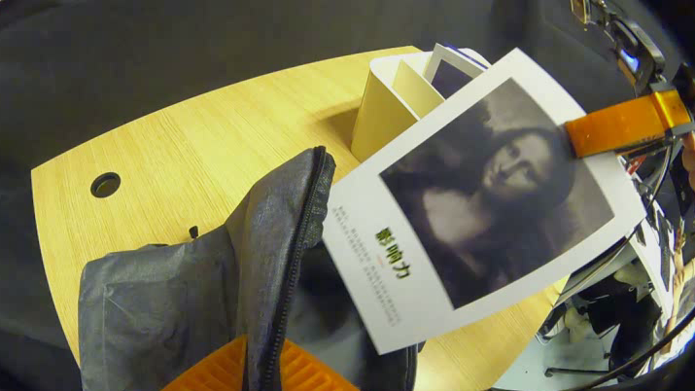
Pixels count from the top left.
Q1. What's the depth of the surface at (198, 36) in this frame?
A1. Around 44.6 centimetres.

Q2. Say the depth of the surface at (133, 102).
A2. The depth is 46.2 centimetres.

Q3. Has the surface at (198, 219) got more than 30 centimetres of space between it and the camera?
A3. yes

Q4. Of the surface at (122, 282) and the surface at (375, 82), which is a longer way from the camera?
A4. I'd go with the surface at (375, 82).

